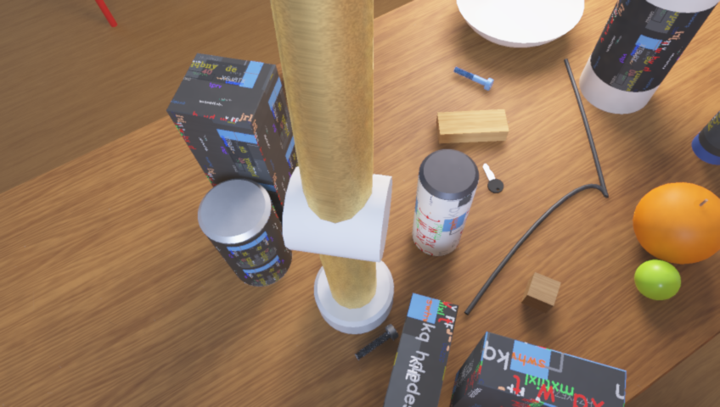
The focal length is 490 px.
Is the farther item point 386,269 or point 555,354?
point 386,269

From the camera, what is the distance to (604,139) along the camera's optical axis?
1.960 feet

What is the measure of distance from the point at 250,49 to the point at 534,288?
5.651 ft

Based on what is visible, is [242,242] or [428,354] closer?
[428,354]

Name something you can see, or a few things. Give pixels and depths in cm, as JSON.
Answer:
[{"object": "can", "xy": [443, 200], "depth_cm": 42.2}, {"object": "bolt", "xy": [378, 341], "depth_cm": 48.3}]

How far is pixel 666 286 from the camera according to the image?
0.470 metres

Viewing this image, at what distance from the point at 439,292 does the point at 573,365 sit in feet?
0.679

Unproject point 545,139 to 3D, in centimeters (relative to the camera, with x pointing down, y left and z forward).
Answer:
(-7.9, -22.8, 60.1)

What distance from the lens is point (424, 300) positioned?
1.361ft

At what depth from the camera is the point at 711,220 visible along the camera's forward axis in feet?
1.507

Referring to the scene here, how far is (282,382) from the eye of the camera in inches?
18.86

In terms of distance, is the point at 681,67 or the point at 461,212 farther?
the point at 681,67

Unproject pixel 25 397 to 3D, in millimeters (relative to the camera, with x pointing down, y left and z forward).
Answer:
(192, 331, 484)

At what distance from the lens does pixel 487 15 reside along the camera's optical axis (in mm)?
704

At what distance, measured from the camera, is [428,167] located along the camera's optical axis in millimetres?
432

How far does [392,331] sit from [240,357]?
0.155 m

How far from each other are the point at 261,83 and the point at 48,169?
1.647 m

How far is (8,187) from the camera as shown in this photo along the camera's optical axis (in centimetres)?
167.7
